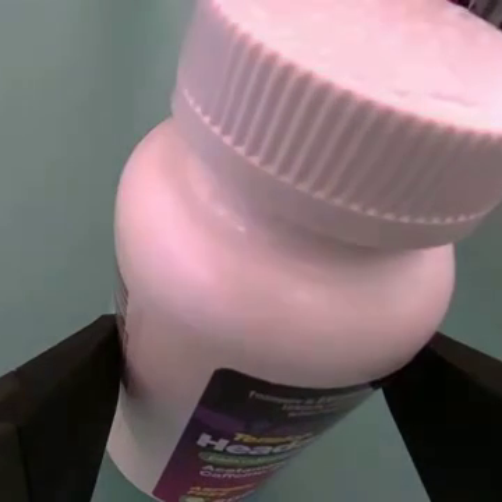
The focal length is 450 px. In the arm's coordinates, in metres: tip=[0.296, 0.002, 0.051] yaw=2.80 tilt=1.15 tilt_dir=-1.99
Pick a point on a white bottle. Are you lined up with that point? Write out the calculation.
White bottle: pixel (285, 279)
Going straight down, the gripper lands at: (246, 329)
Error right in the image ≈ -0.006 m, ignoring height (the point only appears right of the landing spot because of the viewpoint)
Error up in the image ≈ -0.024 m, ignoring height (the point only appears above the landing spot because of the viewpoint)
Image right, in the arm's axes = (cos(yaw), sin(yaw)) = (cos(2.80), sin(2.80)) = (-0.942, 0.335)
Image up, in the arm's axes = (-sin(yaw), cos(yaw)) = (-0.335, -0.942)
Move = error right * image right + error up * image up = -0.006 * (-0.942, 0.335) + (-0.024) * (-0.335, -0.942) = (0.014, 0.021) m
New position = tip + move = (0.296, 0.002) + (0.014, 0.021) = (0.310, 0.023) m
Length of the move = sqrt(0.014^2 + 0.021^2) = 0.025 m
Lined up (within 0.02 m)? 0.025 >= 0.02, so no
